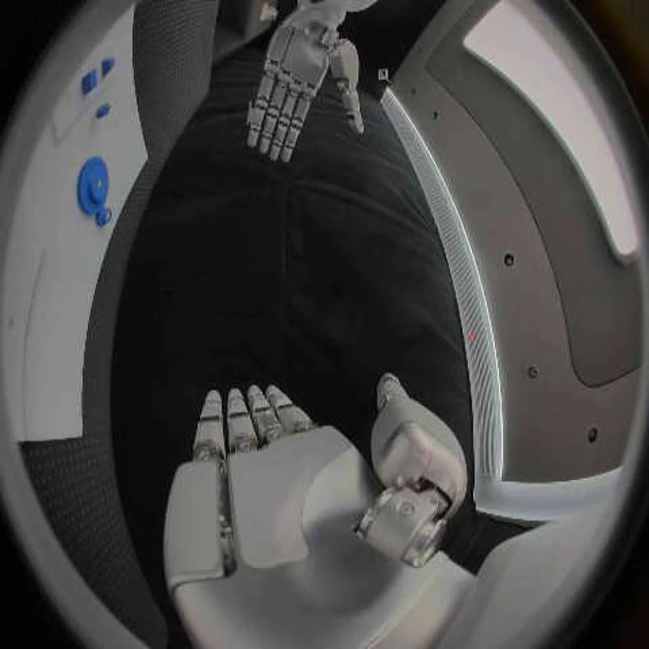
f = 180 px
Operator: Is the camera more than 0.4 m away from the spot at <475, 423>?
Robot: Yes.
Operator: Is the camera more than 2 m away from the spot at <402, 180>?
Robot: No.
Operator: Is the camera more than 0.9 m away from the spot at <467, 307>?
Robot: Yes.
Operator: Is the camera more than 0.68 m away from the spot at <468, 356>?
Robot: Yes.
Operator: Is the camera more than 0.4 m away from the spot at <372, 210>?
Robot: Yes.
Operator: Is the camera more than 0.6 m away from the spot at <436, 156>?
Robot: Yes.
